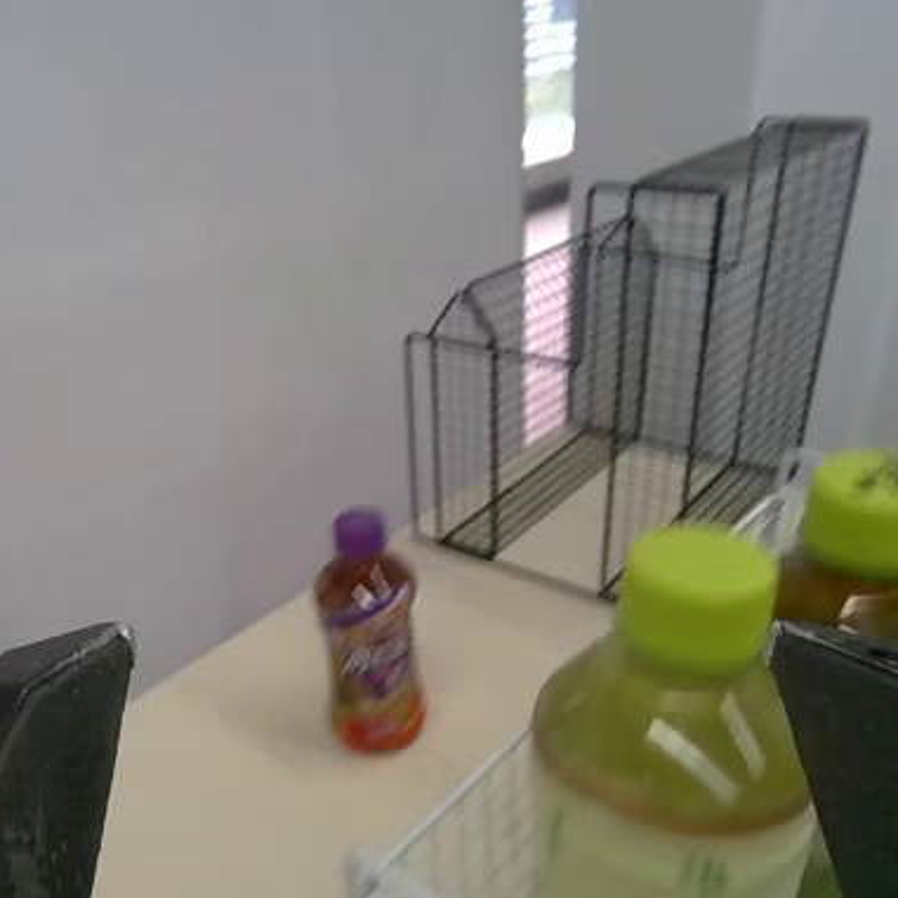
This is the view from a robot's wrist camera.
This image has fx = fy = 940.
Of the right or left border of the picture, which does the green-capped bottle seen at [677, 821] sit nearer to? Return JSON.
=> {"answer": "right"}
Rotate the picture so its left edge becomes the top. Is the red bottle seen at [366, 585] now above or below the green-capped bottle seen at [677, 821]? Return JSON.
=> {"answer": "above"}
